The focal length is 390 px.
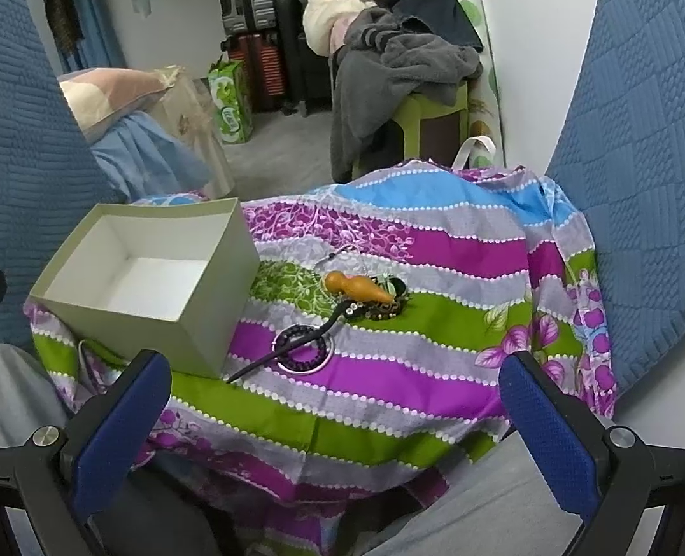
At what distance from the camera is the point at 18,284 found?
1.313 ft

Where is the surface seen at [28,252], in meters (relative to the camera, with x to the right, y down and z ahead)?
(-0.442, -0.023, 0.421)

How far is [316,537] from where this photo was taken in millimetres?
596

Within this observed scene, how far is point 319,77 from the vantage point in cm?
161.6

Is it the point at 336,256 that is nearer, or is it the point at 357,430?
the point at 357,430

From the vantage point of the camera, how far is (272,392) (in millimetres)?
387

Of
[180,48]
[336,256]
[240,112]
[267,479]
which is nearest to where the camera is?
[267,479]

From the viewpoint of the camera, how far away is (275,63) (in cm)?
164.1

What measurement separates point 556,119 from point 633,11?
1.102 feet

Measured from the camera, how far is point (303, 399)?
0.386 m

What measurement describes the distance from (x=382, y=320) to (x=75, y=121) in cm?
56.9

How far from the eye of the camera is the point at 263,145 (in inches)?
64.49

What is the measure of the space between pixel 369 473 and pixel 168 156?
73.8 cm

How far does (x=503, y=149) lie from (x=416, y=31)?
0.390 m

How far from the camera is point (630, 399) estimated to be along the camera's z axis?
1.259 feet

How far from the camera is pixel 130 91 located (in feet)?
2.086

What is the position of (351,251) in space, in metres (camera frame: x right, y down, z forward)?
(0.013, -0.036, 0.531)

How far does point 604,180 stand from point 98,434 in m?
0.524

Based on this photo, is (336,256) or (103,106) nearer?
(336,256)

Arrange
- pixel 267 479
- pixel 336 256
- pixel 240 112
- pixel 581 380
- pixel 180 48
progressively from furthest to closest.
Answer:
pixel 180 48 → pixel 240 112 → pixel 336 256 → pixel 267 479 → pixel 581 380

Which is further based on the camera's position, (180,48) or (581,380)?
(180,48)

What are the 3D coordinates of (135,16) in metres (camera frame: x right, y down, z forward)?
(-1.360, -1.676, 1.863)

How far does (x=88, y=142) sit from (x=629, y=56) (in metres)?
0.829
